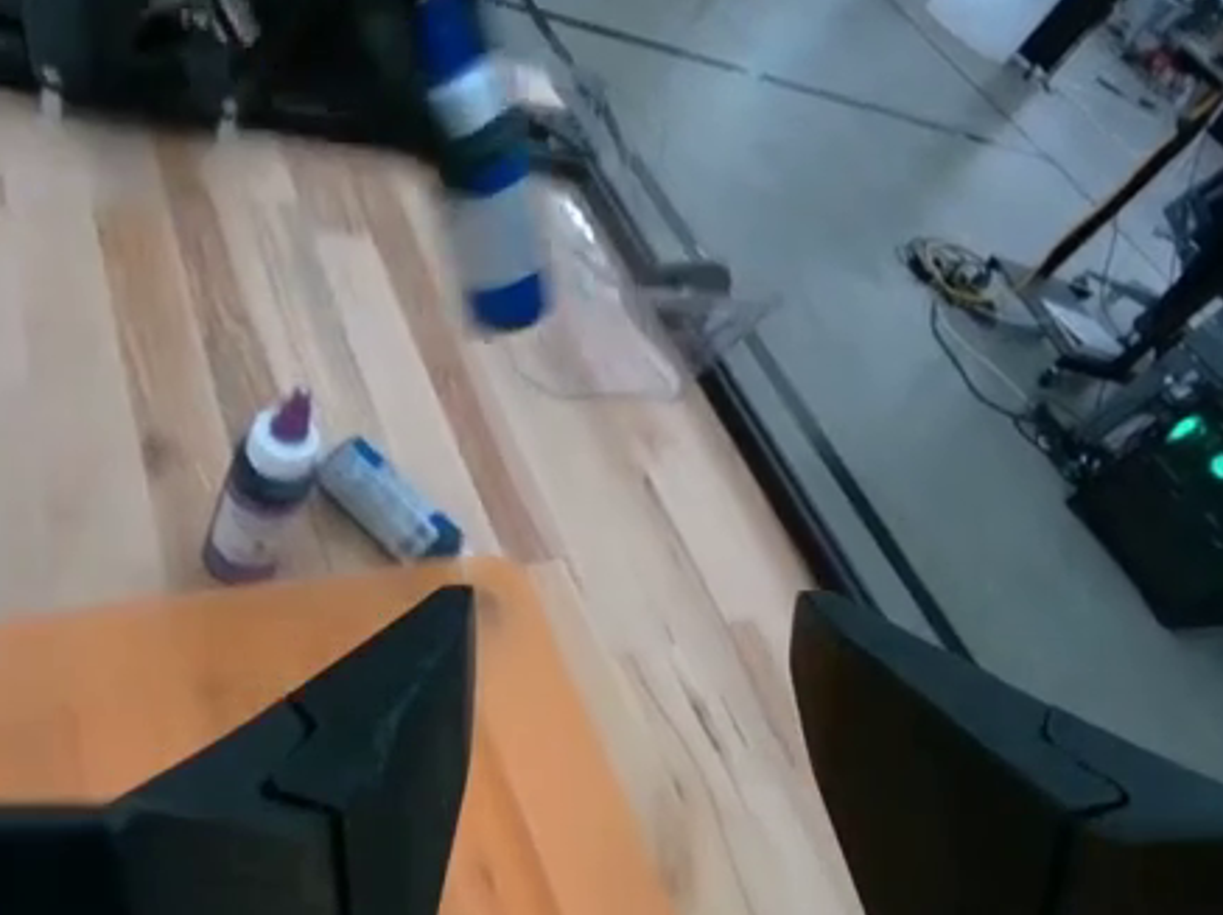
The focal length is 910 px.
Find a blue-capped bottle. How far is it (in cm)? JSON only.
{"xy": [491, 230], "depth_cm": 31.8}
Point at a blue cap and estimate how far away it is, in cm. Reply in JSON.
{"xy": [449, 37], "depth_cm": 30.5}
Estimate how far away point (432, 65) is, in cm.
30.2
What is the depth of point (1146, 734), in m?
2.192
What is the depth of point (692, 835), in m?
0.445
